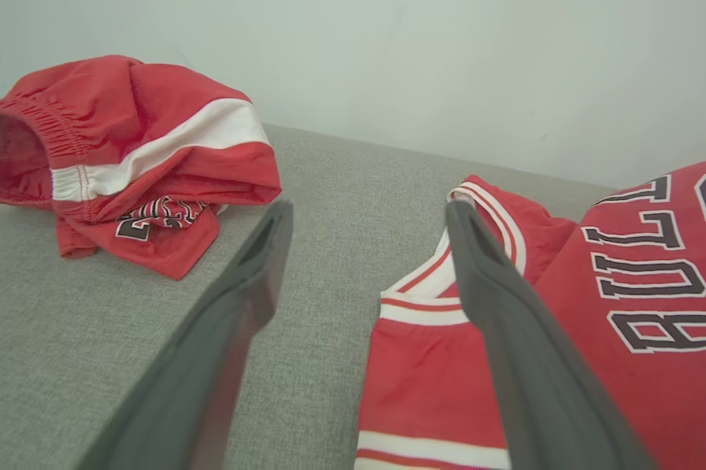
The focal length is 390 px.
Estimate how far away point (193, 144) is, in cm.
24.5
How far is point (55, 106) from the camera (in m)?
0.209
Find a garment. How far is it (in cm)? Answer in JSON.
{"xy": [120, 143], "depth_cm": 22.5}
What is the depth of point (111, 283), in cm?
22.1
